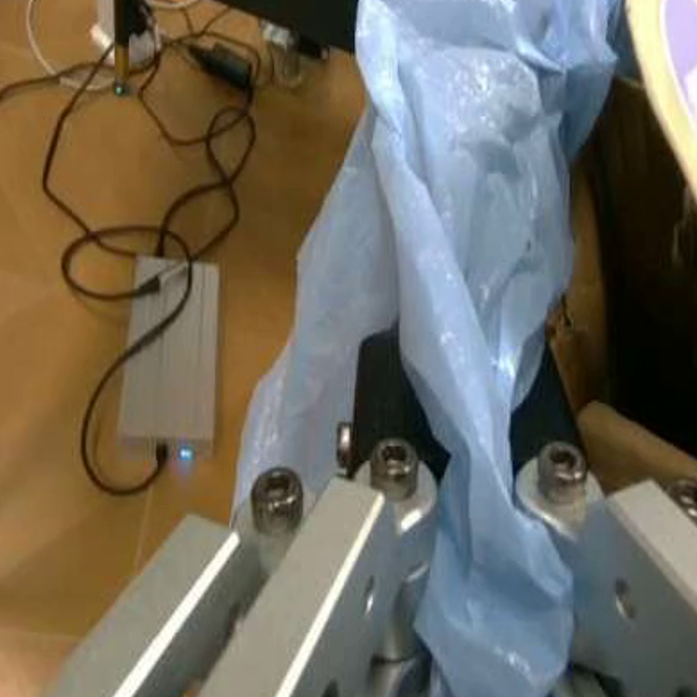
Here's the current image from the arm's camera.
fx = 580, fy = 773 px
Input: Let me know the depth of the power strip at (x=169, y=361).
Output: 895 millimetres.
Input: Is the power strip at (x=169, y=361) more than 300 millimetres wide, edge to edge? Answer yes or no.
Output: No.
